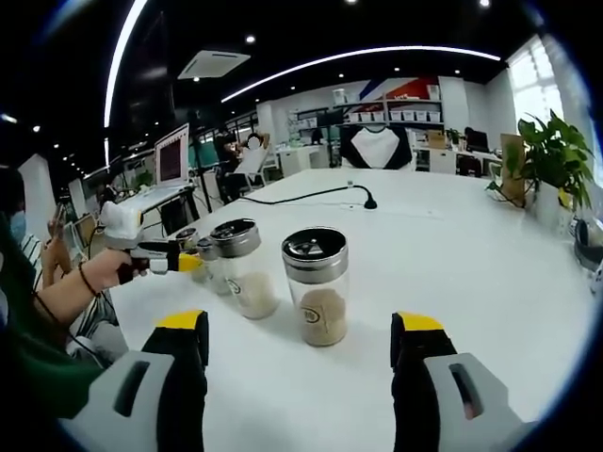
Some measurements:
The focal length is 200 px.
Camera distance of pixel (294,171)? Give it in inches.
Roughly 136.9 inches from the viewpoint.

What depth does the camera see pixel (408,256) at? Give it in inches.
It's 11.9 inches away.

Does the camera see pixel (174,184) from a shorter distance than pixel (212,65)? Answer yes or no.
Yes.

Pixel (378,224) further away than pixel (327,265)? Answer yes or no.
Yes.

I want to know how far pixel (212,65) is from pixel (313,128). Give it in inches.
approx 135.4 inches

Estimate the true distance between pixel (327,265) and pixel (174,184). Give it in inches.
The distance is about 31.1 inches.

